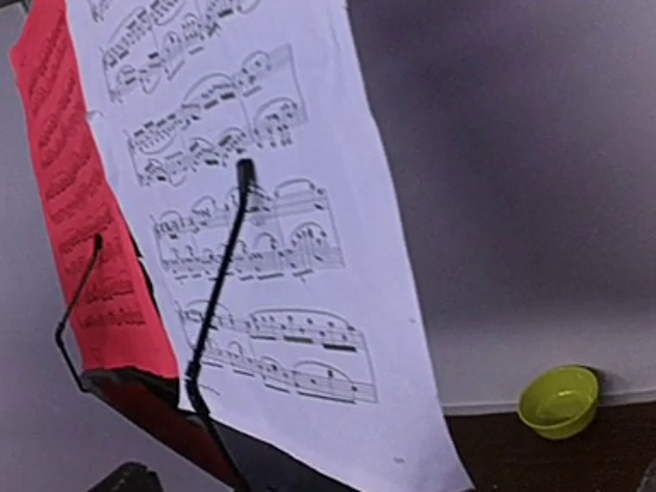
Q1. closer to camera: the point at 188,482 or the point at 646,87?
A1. The point at 646,87

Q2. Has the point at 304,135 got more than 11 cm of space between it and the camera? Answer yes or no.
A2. Yes

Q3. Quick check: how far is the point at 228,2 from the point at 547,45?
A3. 45.8 cm

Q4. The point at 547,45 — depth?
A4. 54.0 cm

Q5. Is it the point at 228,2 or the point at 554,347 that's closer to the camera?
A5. The point at 228,2

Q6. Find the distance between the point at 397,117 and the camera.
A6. 68.1 cm

